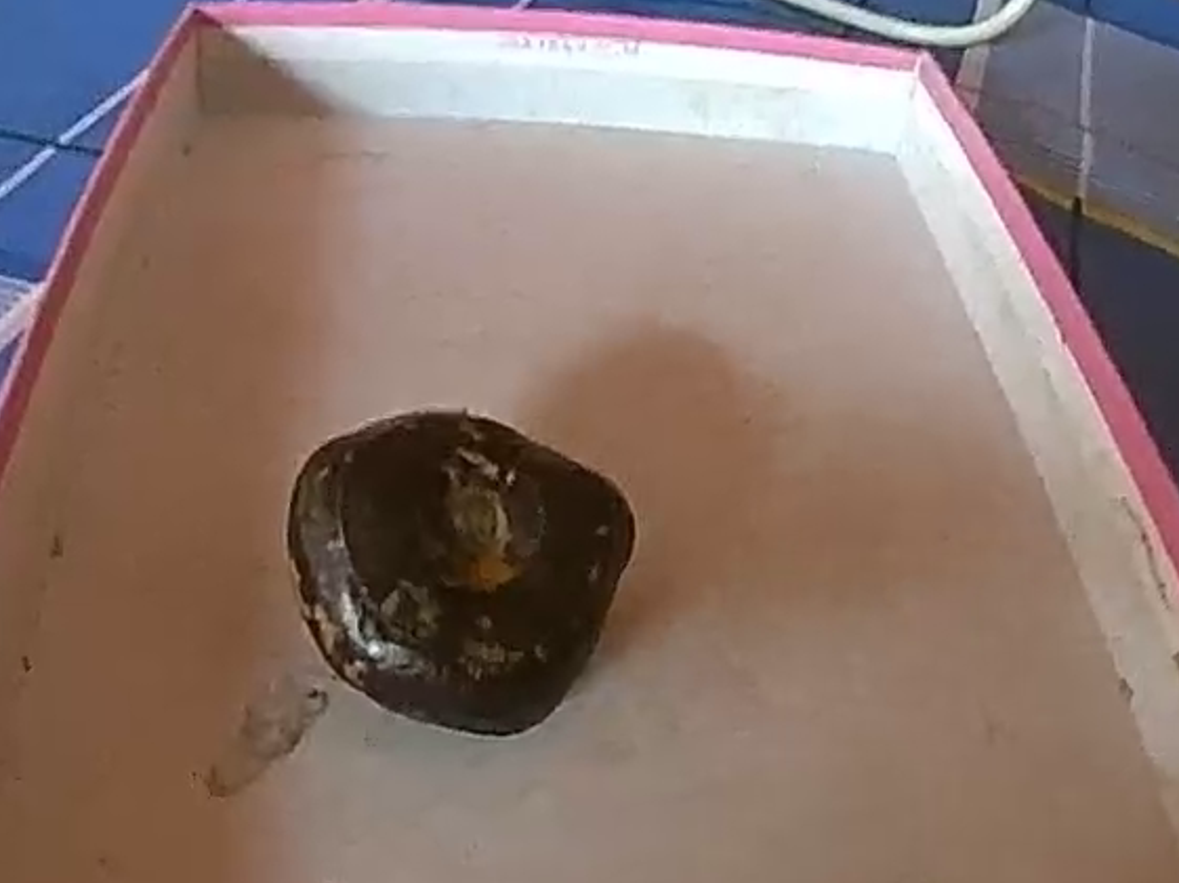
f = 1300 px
I'm curious, is the single dark brown lumpy fruit at x=463, y=570 narrower than 7 cm? Return a boolean. Answer: True
Going by the photo, to move the single dark brown lumpy fruit at x=463, y=570 to where the shallow pink-rimmed tray at x=28, y=413 is, would you go right or left? Answer: Left
To be placed on the single dark brown lumpy fruit at x=463, y=570, does the shallow pink-rimmed tray at x=28, y=413 have to go down or up in the frame? Answer: Down
